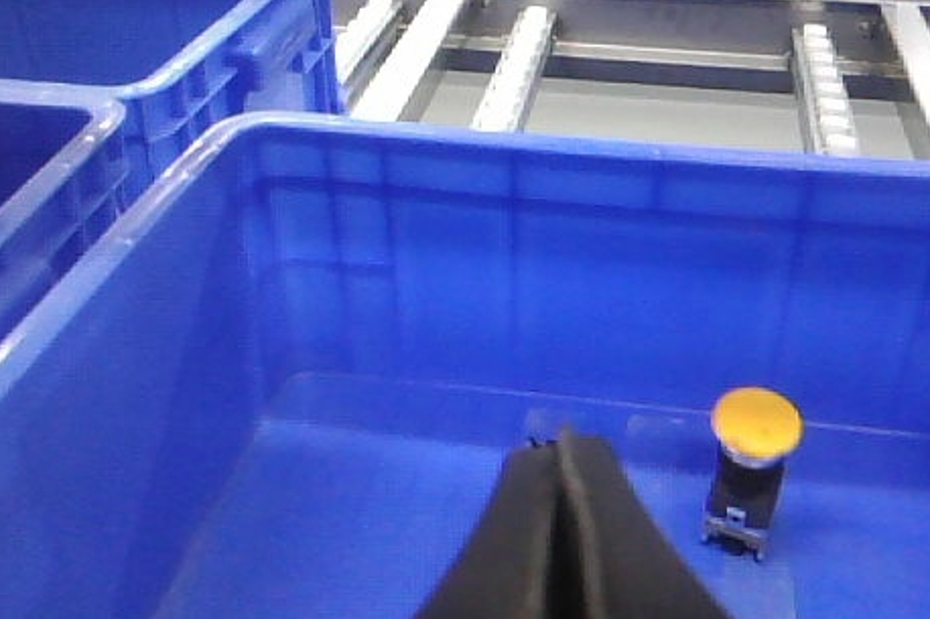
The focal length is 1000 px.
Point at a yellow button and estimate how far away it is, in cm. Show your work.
Location: (756, 421)
Edge pixels: (713, 424), (801, 424)
Apparent size = 801 - 713 = 88 px
Physical size ~ 3.8 cm
Distance = focal length * physical size / apparent size = 1000 * 3.8 / 88 = 43.2 cm
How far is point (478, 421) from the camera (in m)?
0.544
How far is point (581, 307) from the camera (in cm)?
52.1
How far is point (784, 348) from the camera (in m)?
0.516
